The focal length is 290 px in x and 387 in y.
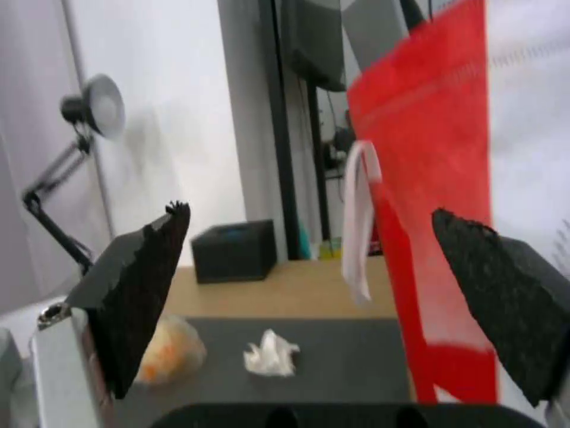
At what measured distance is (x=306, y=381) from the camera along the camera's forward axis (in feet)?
1.32

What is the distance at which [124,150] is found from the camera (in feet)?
3.18

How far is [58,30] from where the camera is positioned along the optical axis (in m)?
0.92

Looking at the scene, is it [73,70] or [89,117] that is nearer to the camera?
[89,117]

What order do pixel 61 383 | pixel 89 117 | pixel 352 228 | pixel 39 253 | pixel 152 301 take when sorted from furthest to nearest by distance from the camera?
pixel 39 253
pixel 89 117
pixel 352 228
pixel 152 301
pixel 61 383

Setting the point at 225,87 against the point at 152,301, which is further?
the point at 225,87

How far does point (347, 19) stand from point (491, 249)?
1.76 meters

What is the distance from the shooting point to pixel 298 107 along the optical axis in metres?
1.33

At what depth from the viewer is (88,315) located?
0.07m

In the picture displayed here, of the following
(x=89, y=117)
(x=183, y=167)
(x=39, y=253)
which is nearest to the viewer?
(x=89, y=117)

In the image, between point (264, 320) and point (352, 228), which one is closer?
point (352, 228)

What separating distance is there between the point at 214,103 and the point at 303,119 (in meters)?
0.65

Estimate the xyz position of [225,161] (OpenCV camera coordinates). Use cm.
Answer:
(-18.1, -11.7, 85.3)

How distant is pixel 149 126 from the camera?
36.18 inches

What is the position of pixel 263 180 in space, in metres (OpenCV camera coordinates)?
(-0.076, -0.087, 0.977)

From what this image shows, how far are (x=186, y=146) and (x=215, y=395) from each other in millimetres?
628

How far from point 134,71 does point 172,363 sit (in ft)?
2.46

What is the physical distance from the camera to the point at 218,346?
507mm

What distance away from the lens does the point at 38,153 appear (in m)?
1.04

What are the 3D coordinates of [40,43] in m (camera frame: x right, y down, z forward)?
(-0.820, -0.427, 0.953)

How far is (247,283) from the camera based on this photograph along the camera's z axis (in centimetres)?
72.2

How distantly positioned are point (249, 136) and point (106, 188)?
55.3 centimetres

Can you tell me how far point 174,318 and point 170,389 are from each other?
0.09 meters
